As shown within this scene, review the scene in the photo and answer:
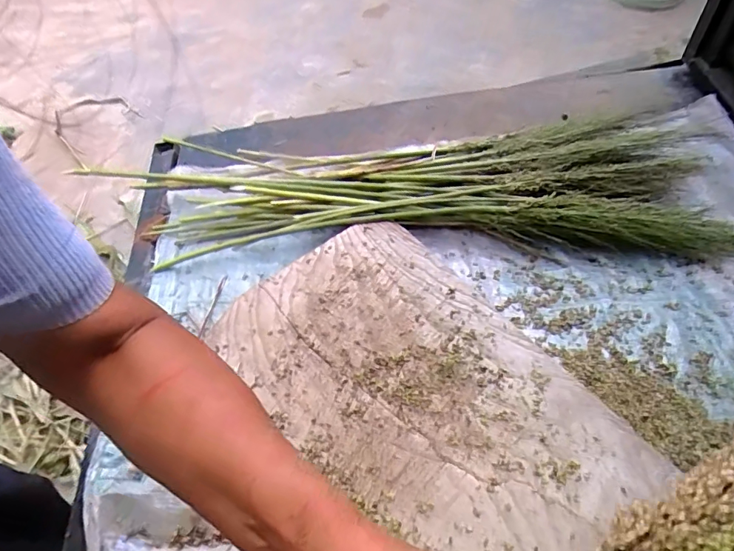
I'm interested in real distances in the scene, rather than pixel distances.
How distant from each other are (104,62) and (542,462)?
2.481 metres

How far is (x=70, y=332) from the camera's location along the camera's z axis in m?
0.285

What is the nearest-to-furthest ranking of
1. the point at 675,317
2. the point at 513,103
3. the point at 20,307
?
the point at 20,307
the point at 675,317
the point at 513,103

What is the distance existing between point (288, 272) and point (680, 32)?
2.424 m

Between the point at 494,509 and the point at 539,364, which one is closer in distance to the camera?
the point at 494,509

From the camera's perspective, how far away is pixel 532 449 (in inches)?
18.42

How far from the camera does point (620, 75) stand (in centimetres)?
87.1

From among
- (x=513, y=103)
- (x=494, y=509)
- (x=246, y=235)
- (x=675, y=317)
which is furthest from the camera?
(x=513, y=103)

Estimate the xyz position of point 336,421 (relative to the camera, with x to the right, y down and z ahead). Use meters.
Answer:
(-0.032, 0.156, 0.507)

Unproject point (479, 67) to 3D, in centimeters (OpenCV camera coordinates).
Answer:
(42.7, -78.5, 176.5)

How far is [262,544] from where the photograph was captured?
0.811 ft

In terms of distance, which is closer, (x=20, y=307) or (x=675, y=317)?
(x=20, y=307)

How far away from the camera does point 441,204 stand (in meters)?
0.648

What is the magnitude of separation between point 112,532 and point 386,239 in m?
0.447

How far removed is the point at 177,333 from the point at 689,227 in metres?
0.632

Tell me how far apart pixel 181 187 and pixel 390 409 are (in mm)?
495

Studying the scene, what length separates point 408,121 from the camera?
84.4 centimetres

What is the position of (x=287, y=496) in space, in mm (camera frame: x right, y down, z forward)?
(-40, 112, 242)

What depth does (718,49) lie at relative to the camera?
0.810 metres

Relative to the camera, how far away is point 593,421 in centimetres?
47.3

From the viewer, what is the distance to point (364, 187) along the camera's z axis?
2.228 ft

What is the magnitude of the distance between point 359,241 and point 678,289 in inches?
16.85

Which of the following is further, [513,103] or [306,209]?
[513,103]
